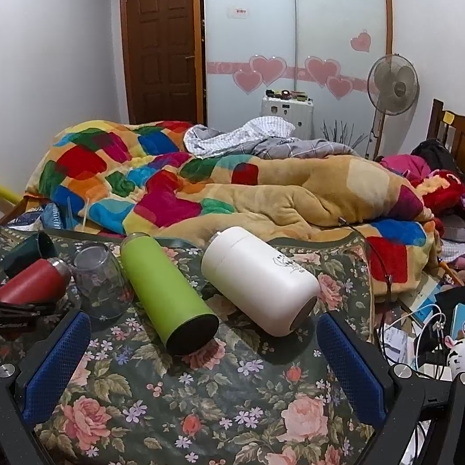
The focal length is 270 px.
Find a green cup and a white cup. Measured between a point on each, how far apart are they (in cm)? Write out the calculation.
Green cup: pixel (166, 294), depth ≈ 29.4 cm
White cup: pixel (257, 281), depth ≈ 28.1 cm
Gap across the image ≈ 10.1 cm
Depth gap = 29.4 - 28.1 = 1.3 cm
Total distance = √(gap across the image² + depth gap²) = √(10.1² + 1.3²) = 10.2 cm
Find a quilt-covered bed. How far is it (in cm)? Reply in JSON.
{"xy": [209, 180], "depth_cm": 82.0}
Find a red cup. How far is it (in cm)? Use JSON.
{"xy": [32, 283], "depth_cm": 27.7}
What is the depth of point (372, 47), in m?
1.40
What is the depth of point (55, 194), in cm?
73.0
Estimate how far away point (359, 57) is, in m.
1.50
